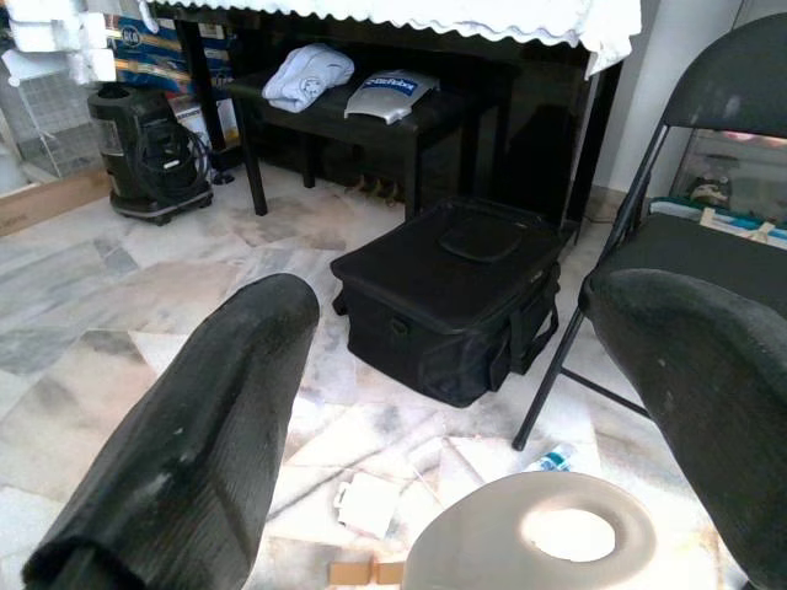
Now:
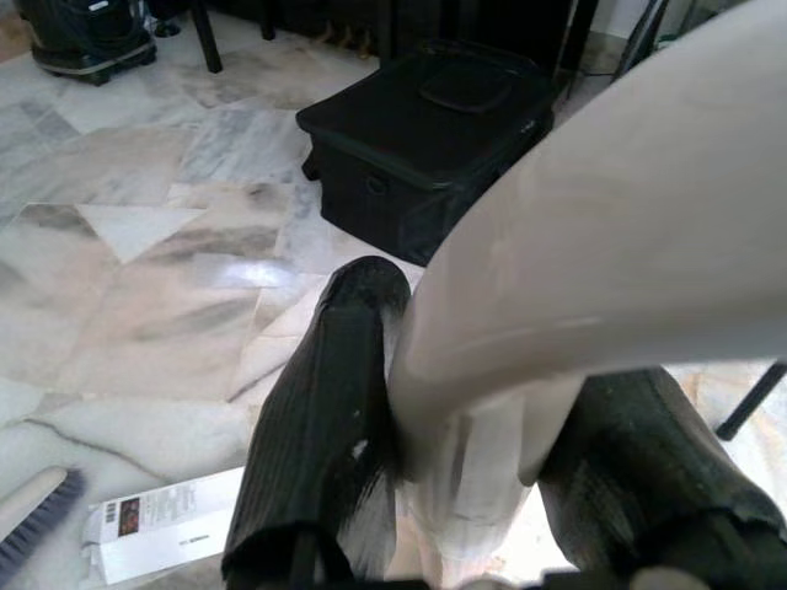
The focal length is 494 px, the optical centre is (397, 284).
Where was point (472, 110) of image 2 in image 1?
[486, 261]
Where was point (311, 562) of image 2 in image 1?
on the gripper
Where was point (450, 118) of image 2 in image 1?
[466, 268]
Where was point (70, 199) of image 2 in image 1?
[125, 326]
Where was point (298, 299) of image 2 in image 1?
[322, 429]
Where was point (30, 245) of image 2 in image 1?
[84, 368]
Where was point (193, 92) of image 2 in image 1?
[241, 232]
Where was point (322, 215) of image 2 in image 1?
[349, 349]
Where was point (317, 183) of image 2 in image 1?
[346, 318]
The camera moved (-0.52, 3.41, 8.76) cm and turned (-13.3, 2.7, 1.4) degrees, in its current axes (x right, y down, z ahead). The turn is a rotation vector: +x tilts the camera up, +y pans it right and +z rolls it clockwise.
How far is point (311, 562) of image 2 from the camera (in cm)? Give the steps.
Same point in image 1: it moves with the camera, so can't triangulate
Depth by eye: about 6.1 cm
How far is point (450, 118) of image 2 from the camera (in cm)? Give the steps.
Same point in image 1: (466, 268)
Lens distortion: small
Without the rotation = (466, 268) rotated by (13.3, -2.7, -1.4) degrees = (442, 149)
Parallax in y = 149 - 118 = 31 px
Pixels from centre = 149 - 284 = -135 px
Depth = (focal length * move down - pixels from centre * move ahead) / parallax = (494 * 3.41 - (-135) * 8.76) / 31 = (1684.54 - (-1182.6)) / 31 = 2867.14 / 31 = 92.5 cm
